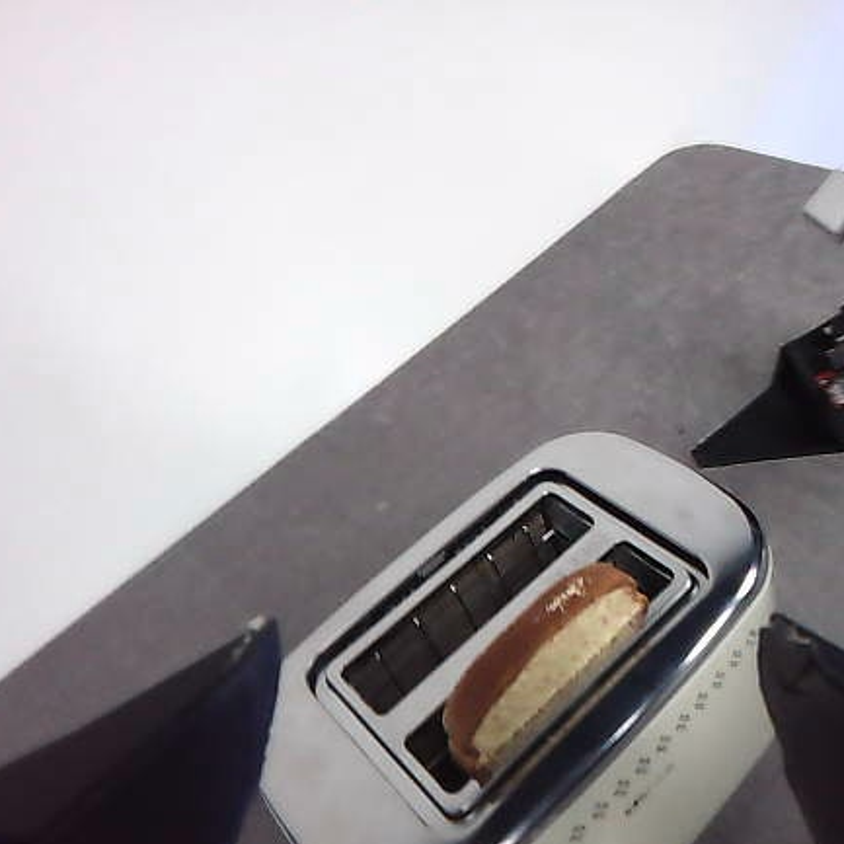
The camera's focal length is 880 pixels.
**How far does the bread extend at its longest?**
10.2 centimeters

